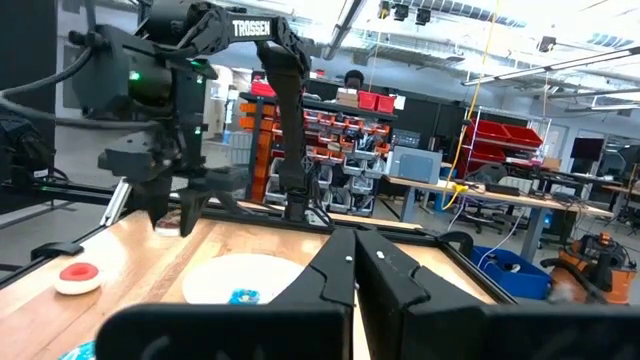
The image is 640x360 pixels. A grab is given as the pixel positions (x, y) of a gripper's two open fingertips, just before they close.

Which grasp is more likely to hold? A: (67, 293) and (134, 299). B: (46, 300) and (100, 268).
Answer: B

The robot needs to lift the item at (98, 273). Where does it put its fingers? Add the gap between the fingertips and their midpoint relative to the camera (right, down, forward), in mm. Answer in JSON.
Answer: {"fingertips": [[44, 288], [112, 279]], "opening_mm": 72, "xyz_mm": [-319, 134, 421]}

